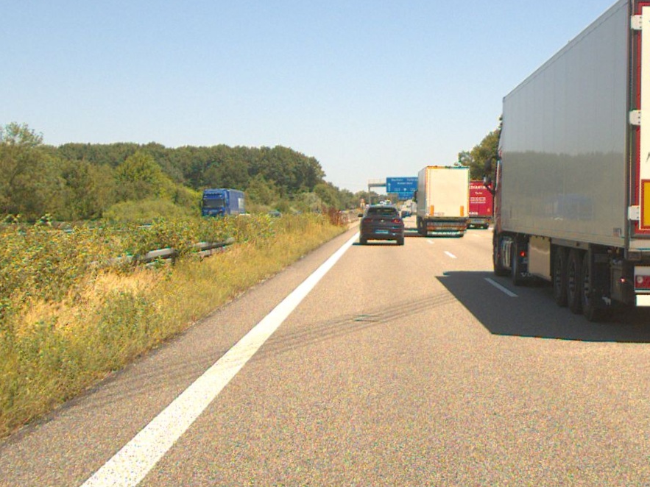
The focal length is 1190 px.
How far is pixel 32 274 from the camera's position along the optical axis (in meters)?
13.3

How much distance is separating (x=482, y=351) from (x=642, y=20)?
3966 mm

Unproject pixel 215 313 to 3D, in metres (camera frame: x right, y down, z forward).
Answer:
(-1.65, 1.00, 18.14)

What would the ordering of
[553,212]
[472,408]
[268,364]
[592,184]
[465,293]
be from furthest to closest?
[465,293] > [553,212] > [592,184] > [268,364] > [472,408]

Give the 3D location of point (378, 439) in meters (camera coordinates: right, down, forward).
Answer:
(0.37, 1.27, 8.14)

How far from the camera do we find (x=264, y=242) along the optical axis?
119ft

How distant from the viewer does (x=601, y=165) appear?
51.2 ft

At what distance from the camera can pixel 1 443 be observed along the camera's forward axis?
8141mm

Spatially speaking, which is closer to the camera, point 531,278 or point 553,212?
point 553,212

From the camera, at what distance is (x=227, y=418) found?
890cm

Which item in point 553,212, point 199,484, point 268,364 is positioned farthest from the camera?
point 553,212

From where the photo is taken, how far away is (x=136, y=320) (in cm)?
1356

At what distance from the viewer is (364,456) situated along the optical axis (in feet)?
25.0

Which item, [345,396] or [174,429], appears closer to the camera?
[174,429]

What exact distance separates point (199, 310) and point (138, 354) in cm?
470

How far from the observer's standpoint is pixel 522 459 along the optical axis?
7431mm

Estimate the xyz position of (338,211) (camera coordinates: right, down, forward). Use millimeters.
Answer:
(898, -2072, 80101)

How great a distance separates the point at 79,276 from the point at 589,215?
276 inches

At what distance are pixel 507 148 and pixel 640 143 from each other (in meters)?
14.5

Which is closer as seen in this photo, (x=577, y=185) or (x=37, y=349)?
(x=37, y=349)

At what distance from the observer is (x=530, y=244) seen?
2349 cm

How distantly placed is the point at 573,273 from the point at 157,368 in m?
8.76

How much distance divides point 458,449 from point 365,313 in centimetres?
1023
